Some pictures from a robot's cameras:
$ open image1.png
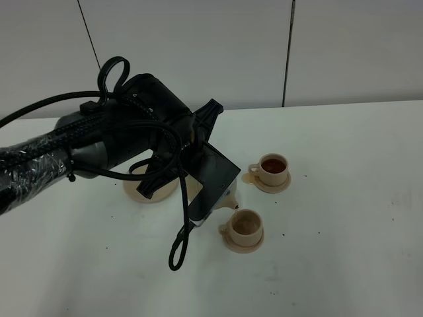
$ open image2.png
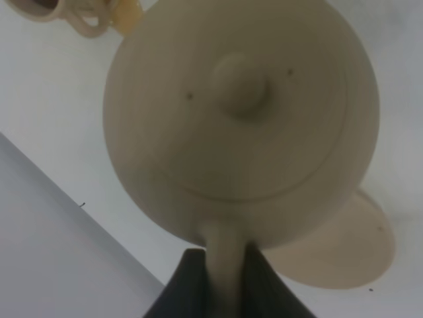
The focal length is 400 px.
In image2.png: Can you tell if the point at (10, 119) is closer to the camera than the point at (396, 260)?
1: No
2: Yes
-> 1
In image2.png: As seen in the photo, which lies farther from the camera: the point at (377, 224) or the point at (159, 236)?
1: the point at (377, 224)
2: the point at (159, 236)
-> 2
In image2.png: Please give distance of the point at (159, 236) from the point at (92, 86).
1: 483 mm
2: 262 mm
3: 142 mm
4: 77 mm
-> 3
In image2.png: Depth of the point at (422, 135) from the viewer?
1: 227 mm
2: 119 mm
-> 1
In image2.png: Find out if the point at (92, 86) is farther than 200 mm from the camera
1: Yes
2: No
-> 1
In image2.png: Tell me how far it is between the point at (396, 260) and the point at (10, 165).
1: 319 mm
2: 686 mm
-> 1
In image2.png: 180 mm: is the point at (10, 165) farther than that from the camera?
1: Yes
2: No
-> 1
